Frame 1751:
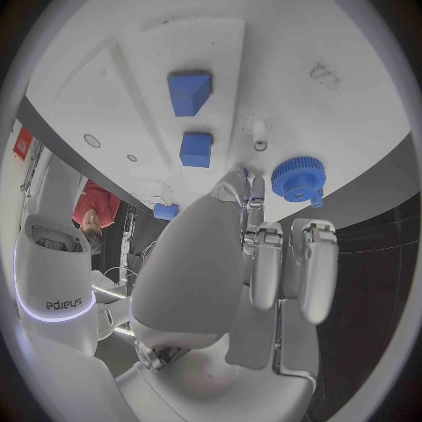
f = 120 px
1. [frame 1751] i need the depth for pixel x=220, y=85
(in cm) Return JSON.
{"value_cm": 4.9}
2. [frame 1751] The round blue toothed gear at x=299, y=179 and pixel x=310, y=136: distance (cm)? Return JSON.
{"value_cm": 3.5}
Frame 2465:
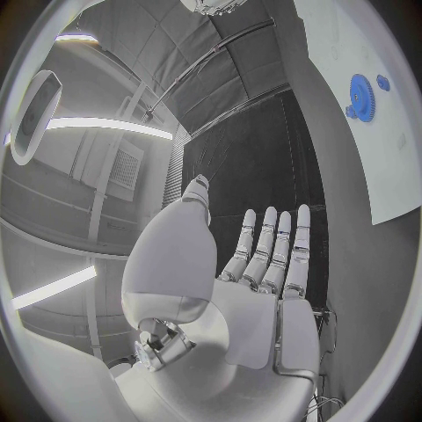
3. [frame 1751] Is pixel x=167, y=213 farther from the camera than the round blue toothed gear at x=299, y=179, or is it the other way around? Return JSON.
{"value": "pixel x=167, y=213"}
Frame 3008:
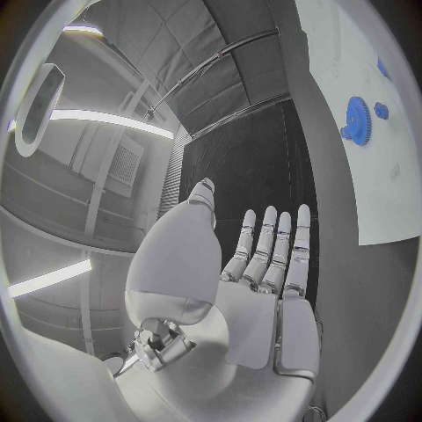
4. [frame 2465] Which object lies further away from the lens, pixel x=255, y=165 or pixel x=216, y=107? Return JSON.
{"value": "pixel x=216, y=107"}
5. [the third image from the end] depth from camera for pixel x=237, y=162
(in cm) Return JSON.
{"value_cm": 11.1}
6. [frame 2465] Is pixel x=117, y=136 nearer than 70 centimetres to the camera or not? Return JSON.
{"value": false}
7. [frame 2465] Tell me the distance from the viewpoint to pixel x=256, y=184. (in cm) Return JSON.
{"value_cm": 86.4}
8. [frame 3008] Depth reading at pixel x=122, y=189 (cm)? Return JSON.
{"value_cm": 173.7}
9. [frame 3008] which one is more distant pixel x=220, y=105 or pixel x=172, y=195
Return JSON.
{"value": "pixel x=172, y=195"}
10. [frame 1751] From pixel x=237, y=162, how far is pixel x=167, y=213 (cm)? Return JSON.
{"value_cm": 20.4}
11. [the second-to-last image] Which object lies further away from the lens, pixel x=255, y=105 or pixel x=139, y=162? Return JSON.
{"value": "pixel x=139, y=162"}
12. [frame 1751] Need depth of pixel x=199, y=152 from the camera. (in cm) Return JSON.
{"value_cm": 7.7}
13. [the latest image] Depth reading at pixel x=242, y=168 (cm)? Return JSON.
{"value_cm": 95.6}
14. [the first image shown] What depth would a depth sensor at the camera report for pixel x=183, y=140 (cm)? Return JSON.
{"value_cm": 7.8}
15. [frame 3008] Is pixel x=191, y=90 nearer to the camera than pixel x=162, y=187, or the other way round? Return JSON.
{"value": "pixel x=191, y=90"}
